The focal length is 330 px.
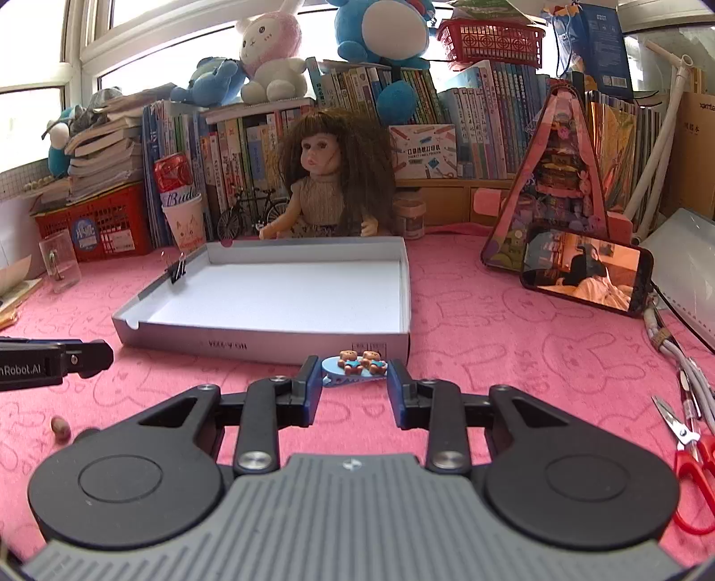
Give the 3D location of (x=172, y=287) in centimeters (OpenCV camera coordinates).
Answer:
(-23.9, 0.4, 39.6)

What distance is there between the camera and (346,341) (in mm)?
254

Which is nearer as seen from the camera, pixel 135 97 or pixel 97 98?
pixel 135 97

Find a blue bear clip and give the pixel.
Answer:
(355,367)

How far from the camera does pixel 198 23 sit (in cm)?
57.4

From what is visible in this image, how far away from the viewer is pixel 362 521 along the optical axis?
41 millimetres

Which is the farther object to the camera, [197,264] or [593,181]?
[197,264]

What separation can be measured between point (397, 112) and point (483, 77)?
17.9cm

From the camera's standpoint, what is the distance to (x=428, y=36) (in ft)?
1.765

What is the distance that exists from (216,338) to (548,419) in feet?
0.854

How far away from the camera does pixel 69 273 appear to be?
463 mm

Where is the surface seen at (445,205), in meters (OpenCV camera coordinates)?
(0.163, -0.141, 0.565)

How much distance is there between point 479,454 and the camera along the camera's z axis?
0.177 meters

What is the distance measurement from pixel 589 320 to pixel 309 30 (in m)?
0.755

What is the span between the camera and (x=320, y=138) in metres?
0.451

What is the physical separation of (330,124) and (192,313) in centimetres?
31.1

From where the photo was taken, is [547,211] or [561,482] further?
[547,211]

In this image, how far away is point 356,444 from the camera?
19.9 cm
